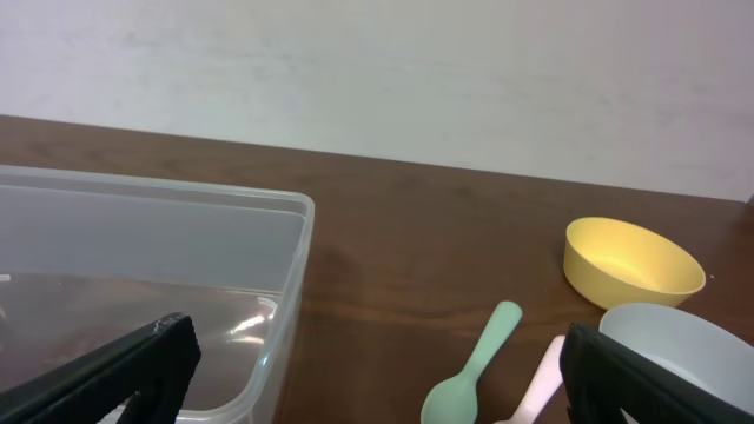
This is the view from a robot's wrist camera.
the yellow bowl near (627, 266) fingertip range:
16.6 inches
TCP approach offset of the spoon near (454, 396):
4.5 inches
TCP correction for the spoon near (454, 396):
right by 2.2 inches and down by 6.1 inches
the container near (130, 249) distance from viewpoint:
12.6 inches
the container near (130, 249) side-to-side offset relative to the gripper:
left by 8.1 inches
